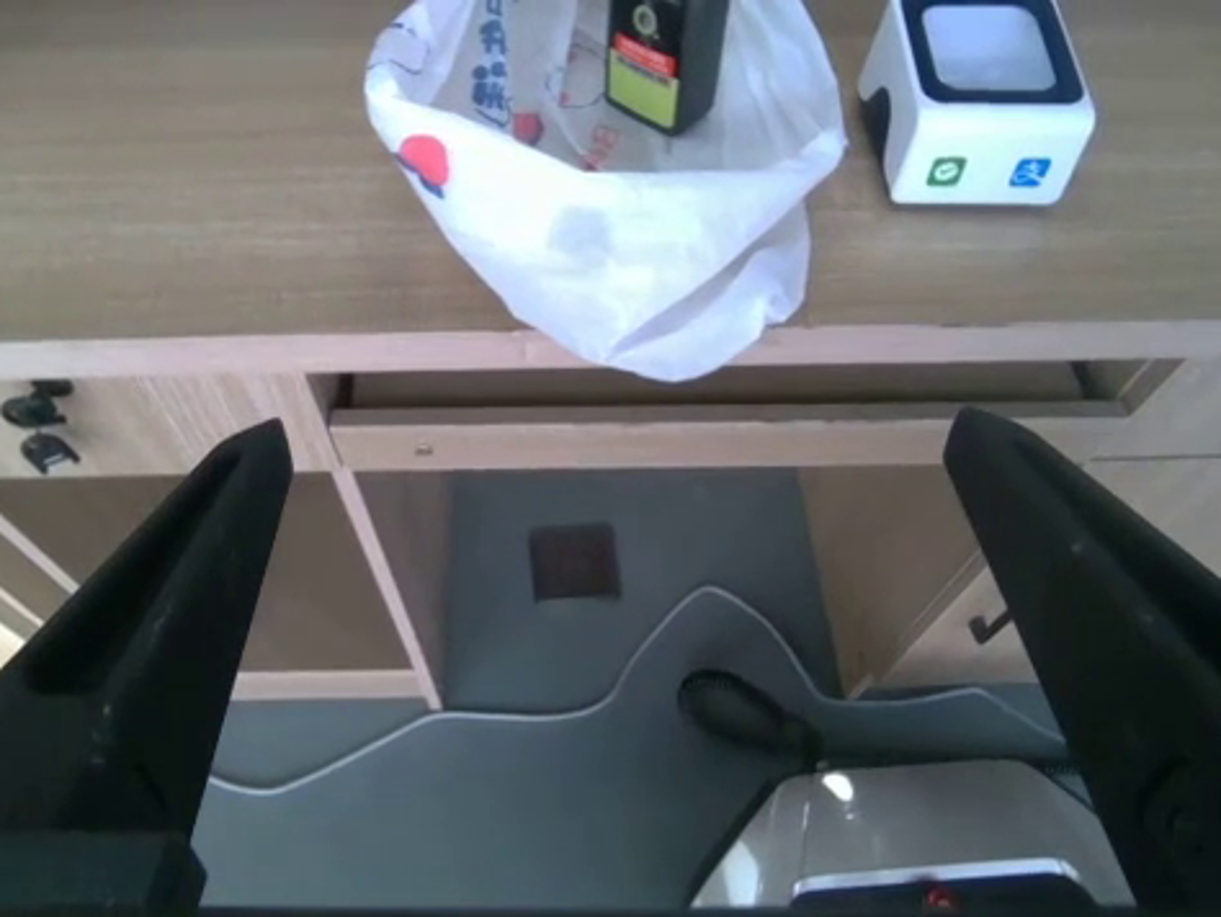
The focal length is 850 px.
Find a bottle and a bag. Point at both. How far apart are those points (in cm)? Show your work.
Bottle: at (642, 94), depth ≈ 50.1 cm
Bag: at (629, 230), depth ≈ 37.1 cm
Gap across the image ≈ 12.3 cm
Depth gap = 50.1 - 37.1 = 13.0 cm
Total distance = √(gap across the image² + depth gap²) = √(12.3² + 13.0²) = 17.9 cm
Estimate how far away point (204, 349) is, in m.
0.431
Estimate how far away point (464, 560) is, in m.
1.146
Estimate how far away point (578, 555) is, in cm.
114.6
